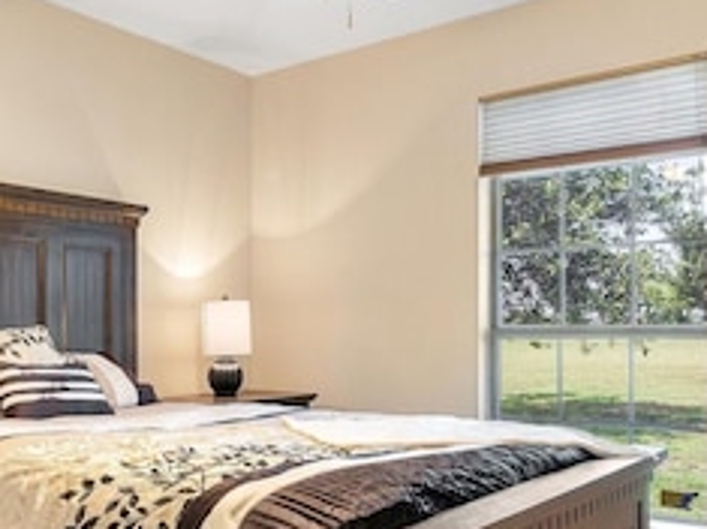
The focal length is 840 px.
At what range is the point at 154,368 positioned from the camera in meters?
4.14

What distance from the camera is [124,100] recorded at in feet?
13.4

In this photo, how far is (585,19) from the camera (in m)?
3.88

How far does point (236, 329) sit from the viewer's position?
413 cm

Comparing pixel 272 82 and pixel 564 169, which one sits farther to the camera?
pixel 272 82

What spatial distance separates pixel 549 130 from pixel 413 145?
2.14ft

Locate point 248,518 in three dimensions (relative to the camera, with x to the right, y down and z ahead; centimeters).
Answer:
(-18, 43, 139)

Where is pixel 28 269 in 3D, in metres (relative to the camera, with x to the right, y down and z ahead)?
(-1.39, 0.02, 3.39)

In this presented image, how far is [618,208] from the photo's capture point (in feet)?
12.7

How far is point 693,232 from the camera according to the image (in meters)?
3.71

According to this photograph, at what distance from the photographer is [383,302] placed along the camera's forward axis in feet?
14.2

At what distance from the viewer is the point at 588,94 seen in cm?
389

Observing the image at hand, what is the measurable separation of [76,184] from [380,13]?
1628mm

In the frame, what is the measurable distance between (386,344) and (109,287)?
1419mm

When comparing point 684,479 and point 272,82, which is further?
point 272,82

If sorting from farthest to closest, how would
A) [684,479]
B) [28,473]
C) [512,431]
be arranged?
[684,479] → [512,431] → [28,473]

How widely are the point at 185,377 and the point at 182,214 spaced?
0.86 meters

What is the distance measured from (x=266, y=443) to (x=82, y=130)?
7.65 ft

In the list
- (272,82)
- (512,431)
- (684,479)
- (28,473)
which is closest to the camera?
(28,473)

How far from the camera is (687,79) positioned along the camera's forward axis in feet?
12.1

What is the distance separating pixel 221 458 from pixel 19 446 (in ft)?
1.75

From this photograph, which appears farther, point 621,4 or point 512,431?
point 621,4

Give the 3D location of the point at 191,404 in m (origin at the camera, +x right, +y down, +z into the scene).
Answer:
(-0.70, 0.60, 3.45)
